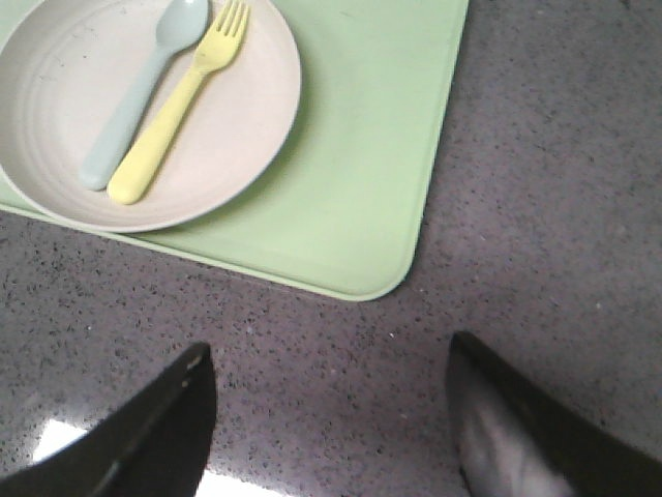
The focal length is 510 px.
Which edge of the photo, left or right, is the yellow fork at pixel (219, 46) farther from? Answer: Right.
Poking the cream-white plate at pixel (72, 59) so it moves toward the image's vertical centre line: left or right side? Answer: Left.
